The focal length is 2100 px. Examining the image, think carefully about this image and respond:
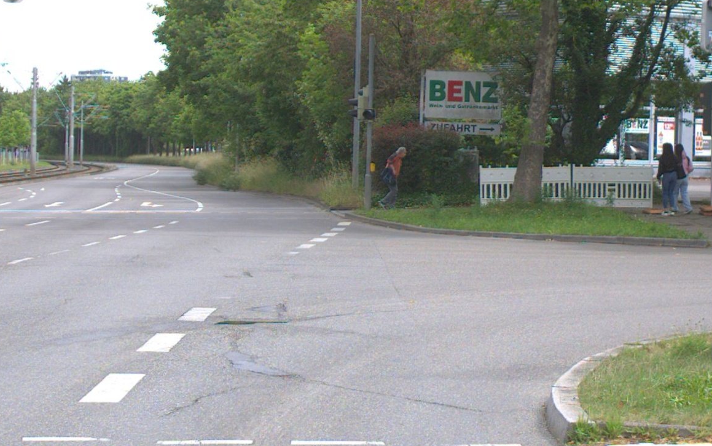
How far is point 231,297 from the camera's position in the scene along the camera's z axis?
21.9 m

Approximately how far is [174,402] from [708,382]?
3.24 m

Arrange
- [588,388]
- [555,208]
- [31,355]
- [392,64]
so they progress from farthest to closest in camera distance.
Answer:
[392,64], [555,208], [31,355], [588,388]

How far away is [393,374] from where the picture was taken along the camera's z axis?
1452cm

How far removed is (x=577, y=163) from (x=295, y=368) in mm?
39320

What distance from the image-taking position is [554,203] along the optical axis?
46.1m

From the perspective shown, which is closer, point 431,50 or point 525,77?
point 525,77

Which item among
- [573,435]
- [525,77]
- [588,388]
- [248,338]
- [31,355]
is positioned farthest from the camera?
[525,77]

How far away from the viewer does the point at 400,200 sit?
170 feet

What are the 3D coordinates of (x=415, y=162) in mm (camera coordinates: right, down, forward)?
(1475, -1496, 51972)

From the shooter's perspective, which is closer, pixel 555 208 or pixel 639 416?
pixel 639 416

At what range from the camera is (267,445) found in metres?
11.2

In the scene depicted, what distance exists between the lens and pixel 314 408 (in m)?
12.7

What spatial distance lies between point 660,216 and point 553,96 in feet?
11.6

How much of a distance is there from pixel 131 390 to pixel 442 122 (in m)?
42.0

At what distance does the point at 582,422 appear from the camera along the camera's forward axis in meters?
11.2

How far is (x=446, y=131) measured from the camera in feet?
177

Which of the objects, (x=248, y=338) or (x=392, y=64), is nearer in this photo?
(x=248, y=338)

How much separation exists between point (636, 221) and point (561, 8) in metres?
7.75

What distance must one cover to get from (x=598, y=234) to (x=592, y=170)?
1126 cm

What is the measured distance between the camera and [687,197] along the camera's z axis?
47.0 m

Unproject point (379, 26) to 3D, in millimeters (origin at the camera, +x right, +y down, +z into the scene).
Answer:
(647, -5348, 57565)

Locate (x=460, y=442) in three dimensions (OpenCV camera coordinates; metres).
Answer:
(0.56, 1.17, 11.37)
